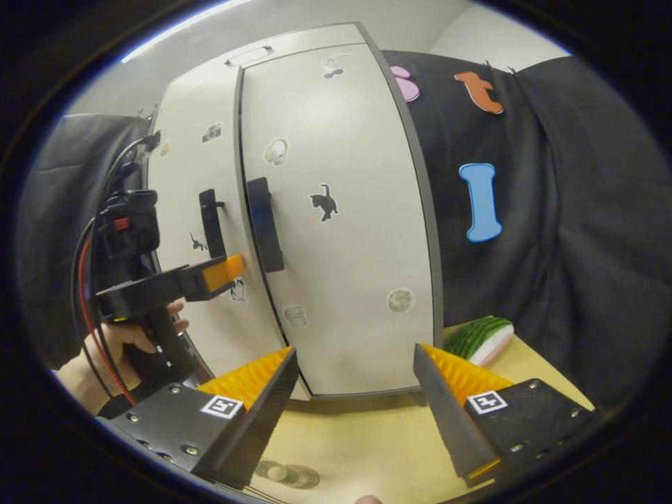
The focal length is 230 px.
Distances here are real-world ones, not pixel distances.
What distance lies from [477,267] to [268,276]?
66.7 cm

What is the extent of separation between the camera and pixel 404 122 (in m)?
0.267

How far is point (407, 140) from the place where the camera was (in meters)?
0.274

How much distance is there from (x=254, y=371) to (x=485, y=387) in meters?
0.126

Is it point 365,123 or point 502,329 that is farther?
point 502,329

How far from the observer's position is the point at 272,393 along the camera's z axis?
0.091m

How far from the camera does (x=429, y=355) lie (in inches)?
4.70

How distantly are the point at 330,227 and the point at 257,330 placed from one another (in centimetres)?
22.4

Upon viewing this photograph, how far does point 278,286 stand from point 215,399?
275 mm

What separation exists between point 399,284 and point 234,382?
0.881ft

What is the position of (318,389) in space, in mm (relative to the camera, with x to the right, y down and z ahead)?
(-43, 324, 385)

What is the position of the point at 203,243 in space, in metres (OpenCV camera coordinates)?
(-0.216, -0.016, 0.319)

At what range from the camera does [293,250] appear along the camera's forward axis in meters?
0.325

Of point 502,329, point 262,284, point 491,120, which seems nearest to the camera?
point 262,284

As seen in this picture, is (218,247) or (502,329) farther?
(502,329)

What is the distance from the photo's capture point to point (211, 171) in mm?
293

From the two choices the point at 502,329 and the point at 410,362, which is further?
the point at 502,329

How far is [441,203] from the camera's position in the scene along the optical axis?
63.2cm

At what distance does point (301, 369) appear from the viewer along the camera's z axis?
1.223 ft

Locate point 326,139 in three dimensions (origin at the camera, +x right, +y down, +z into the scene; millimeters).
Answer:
(-17, -186, 290)

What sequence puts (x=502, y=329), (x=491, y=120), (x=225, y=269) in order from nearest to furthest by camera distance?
1. (x=225, y=269)
2. (x=502, y=329)
3. (x=491, y=120)

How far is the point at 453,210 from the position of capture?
631 mm

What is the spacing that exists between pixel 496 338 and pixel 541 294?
0.509 metres
